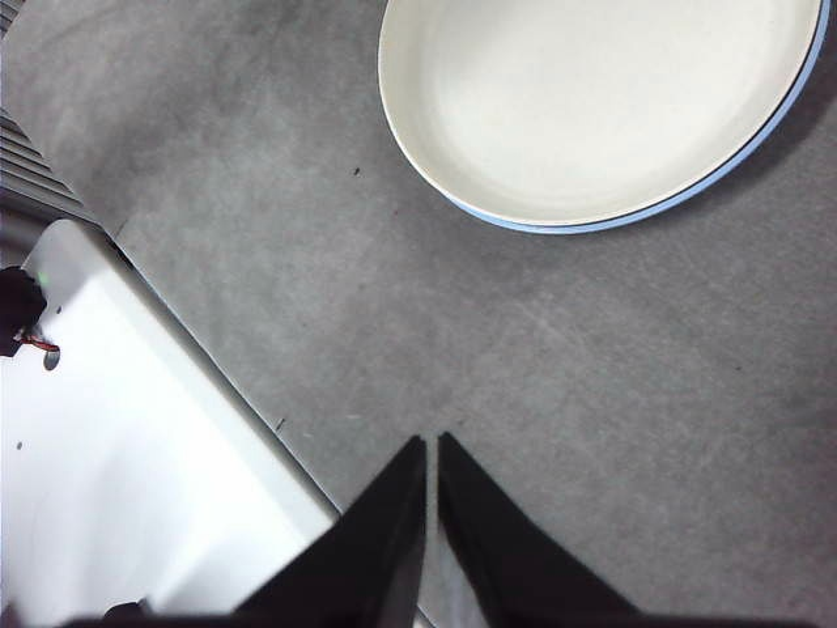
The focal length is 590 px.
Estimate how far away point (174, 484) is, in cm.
36.8
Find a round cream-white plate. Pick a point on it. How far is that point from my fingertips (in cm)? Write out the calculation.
Where the fingertips would meet: pixel (433, 453), depth ≈ 12.3 cm
Round cream-white plate: pixel (589, 105), depth ≈ 29.3 cm
Ahead = object depth - fingertip depth = 29.3 - 12.3 = 17.0 cm
Right of the fingertips ≈ 7.8 cm
Down from the fingertips ≈ -13.2 cm
Straight-line distance = √(ahead² + right² + down²) = √(17.0² + 7.8² + (-13.2)²) = 22.9 cm
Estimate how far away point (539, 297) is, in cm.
29.1
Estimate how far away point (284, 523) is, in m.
0.327
